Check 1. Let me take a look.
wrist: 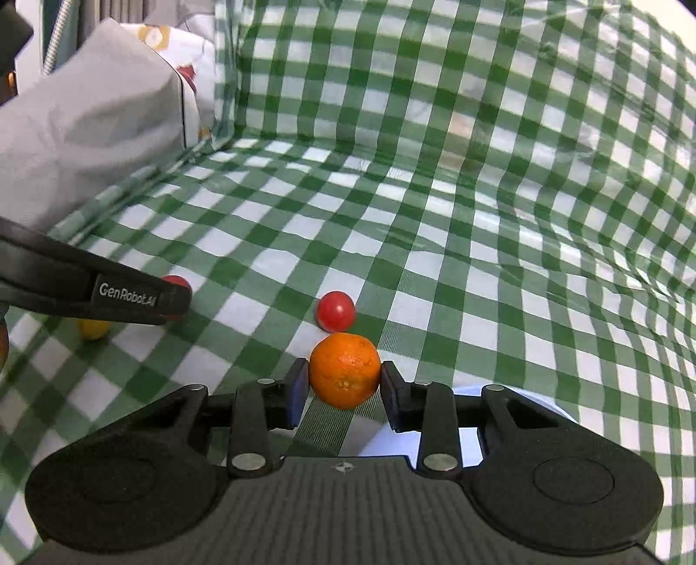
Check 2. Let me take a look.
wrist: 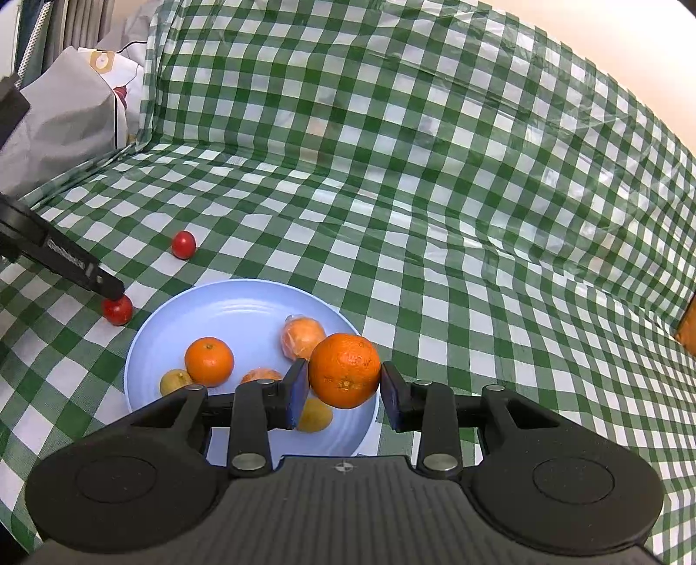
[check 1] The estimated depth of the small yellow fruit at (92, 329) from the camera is 18.6cm.
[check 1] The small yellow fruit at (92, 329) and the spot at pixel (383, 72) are 44.4cm apart.
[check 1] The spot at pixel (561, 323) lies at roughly 27.0cm from the camera.
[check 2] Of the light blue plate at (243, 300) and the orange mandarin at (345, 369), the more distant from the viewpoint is the light blue plate.
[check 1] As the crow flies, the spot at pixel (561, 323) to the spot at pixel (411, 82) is 35.1cm.
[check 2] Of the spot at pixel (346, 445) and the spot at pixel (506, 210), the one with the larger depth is the spot at pixel (506, 210).
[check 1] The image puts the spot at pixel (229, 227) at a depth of 30.2cm.
